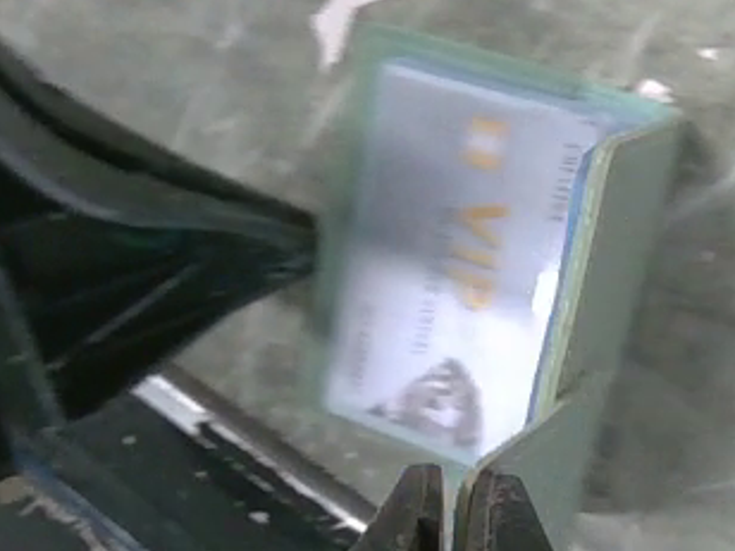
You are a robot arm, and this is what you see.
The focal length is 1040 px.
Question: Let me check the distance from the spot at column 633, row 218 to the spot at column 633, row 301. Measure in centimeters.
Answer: 2.4

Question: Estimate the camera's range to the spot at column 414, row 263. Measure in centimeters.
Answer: 26.9

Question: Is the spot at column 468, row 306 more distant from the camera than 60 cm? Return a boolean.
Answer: False

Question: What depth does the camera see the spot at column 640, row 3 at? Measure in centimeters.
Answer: 22.7

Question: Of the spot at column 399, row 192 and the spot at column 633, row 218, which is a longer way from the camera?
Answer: spot at column 399, row 192

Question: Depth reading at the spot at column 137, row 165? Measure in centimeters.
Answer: 23.9

